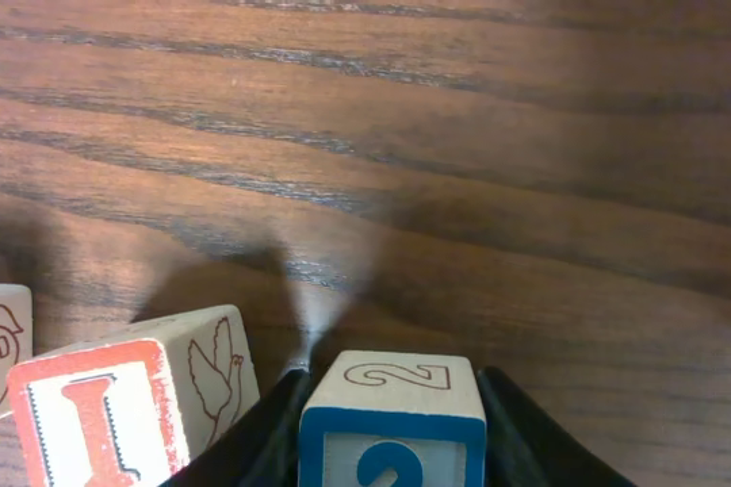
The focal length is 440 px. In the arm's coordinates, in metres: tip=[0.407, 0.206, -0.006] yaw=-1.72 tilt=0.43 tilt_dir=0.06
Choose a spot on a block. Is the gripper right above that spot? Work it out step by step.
Block: at (391, 420)
Spot straight below the gripper: (388, 402)
Error right in the picture ≈ 0.003 m
Error up in the picture ≈ 0.007 m (measured in the arm's xy plane; from this camera angle, the point appears below the landing spot)
Picture right, in the arm's axes = (cos(yaw), sin(yaw)) = (cos(-1.72), sin(-1.72)) = (-0.149, -0.989)
Picture up, in the arm's axes = (-sin(yaw), cos(yaw)) = (0.989, -0.149)
Move = error right · picture right + error up · picture up = 0.003 · (-0.149, -0.989) + 0.007 · (0.989, -0.149) = (0.006, -0.004) m
Goal = tip + move = (0.407, 0.206) + (0.006, -0.004) = (0.413, 0.202) m
Distance to move = √(0.006² + (-0.004)²) = 0.007 m
Lined up (within 0.02 m)? 0.007 < 0.02, so yes
